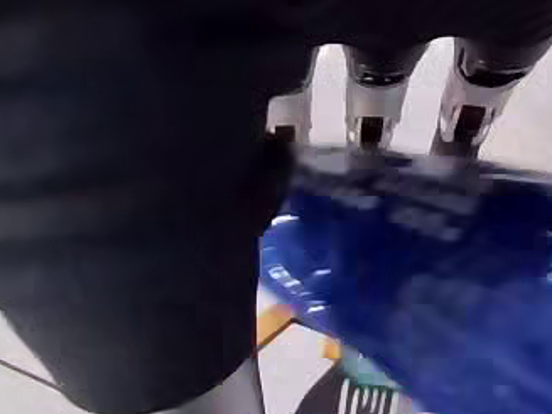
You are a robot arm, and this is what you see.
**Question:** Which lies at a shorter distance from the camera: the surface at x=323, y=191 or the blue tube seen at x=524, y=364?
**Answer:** It's the blue tube seen at x=524, y=364.

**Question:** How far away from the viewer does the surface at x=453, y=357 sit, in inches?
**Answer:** Maybe 3.9 in.

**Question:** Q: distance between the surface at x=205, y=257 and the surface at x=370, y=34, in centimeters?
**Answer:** The distance is about 4.1 cm.

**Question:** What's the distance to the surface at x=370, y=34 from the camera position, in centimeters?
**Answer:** It's about 7.8 cm away.

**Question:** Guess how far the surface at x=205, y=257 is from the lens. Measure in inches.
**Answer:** Depth: 2.4 in.

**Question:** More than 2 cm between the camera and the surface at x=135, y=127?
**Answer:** yep

